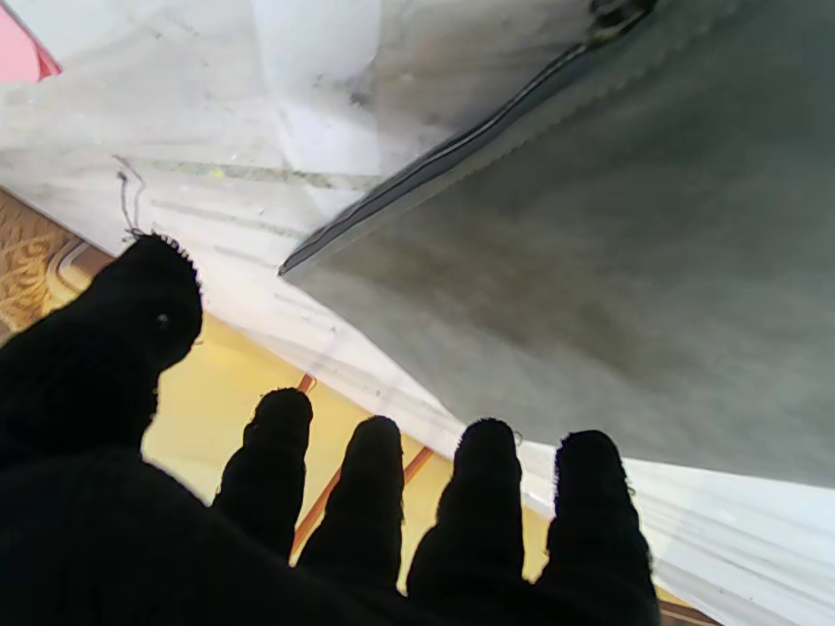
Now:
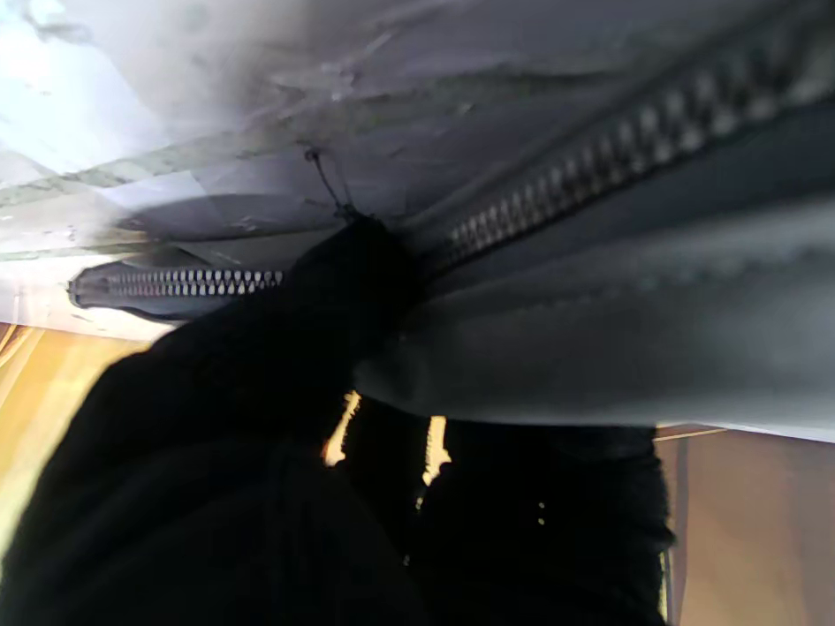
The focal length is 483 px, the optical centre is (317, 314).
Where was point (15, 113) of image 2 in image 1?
[300, 129]
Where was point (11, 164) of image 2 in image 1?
[269, 154]
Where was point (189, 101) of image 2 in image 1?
[404, 156]
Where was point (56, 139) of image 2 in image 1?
[311, 150]
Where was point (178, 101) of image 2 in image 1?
[398, 154]
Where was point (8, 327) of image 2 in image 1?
hidden
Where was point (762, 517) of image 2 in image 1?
out of view
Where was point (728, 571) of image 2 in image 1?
out of view
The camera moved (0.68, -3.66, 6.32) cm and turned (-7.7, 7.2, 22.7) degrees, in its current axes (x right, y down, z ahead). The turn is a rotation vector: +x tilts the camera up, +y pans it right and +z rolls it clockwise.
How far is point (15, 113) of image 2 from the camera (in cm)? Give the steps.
In image 1: (300, 129)
Lens distortion: small
With the camera's turn undone = (300, 129) rotated by (7.7, -7.2, -22.7) degrees = (147, 82)
Disparity in x = 147 − 15 = 132 px
Pixels from centre = 147 − 317 = -170 px
Depth = (focal length × move right − pixels from centre × move ahead) / disparity = (483 × 0.68 − (-170) × 6.32) / 132 = (328.44 − (-1074.4)) / 132 = 1402.84 / 132 = 10.6 cm
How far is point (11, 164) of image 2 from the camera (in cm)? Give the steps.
In image 1: (269, 154)
Lens distortion: small
With the camera's turn undone = (269, 154) rotated by (7.7, -7.2, -22.7) degrees = (127, 121)
Disparity in x = 127 − 11 = 116 px
Pixels from centre = 127 − 317 = -190 px
Depth = (focal length × move right − pixels from centre × move ahead) / disparity = (483 × 0.68 − (-190) × 6.32) / 116 = (328.44 − (-1200.8)) / 116 = 1529.24 / 116 = 13.2 cm
